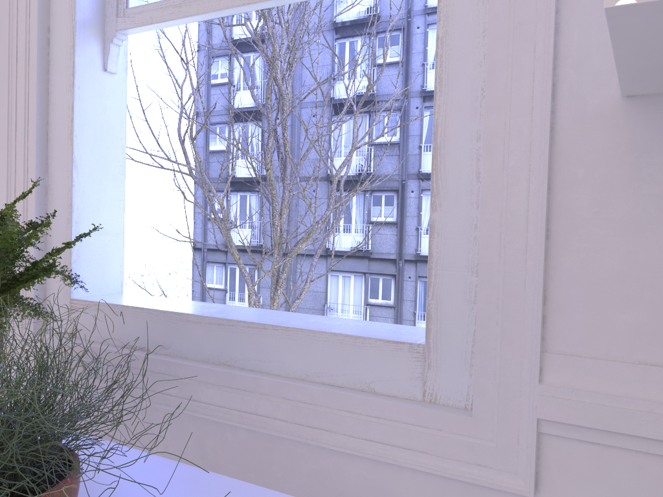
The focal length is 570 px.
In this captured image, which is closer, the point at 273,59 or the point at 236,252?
the point at 273,59

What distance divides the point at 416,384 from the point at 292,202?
4143 millimetres

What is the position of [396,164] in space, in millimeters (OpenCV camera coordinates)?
(528, -680, 4655)

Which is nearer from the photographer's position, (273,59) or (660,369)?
(660,369)

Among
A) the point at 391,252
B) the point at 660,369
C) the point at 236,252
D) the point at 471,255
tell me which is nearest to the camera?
the point at 660,369

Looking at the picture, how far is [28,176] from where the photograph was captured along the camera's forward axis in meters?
1.60

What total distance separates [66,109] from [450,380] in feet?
4.09

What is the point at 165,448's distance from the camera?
4.47 feet

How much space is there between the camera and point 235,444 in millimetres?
1260

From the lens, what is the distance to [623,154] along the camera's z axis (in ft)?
2.90

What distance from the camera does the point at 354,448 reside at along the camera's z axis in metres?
1.10

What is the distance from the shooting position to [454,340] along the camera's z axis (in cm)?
105

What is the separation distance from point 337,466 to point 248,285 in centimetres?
205

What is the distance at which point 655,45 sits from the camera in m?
0.65

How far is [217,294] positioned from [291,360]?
176 inches

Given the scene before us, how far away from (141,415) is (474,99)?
1.05 m

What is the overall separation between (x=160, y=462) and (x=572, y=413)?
67 centimetres

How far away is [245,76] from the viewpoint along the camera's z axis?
3.43 meters

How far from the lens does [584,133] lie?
0.91 meters

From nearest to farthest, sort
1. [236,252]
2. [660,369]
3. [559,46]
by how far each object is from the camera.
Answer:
[660,369], [559,46], [236,252]

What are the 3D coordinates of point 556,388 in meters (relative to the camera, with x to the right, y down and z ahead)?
(0.36, 0.22, 0.92)

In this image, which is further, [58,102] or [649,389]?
[58,102]

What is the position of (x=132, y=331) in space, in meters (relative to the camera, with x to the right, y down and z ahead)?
(-0.51, 0.21, 1.46)
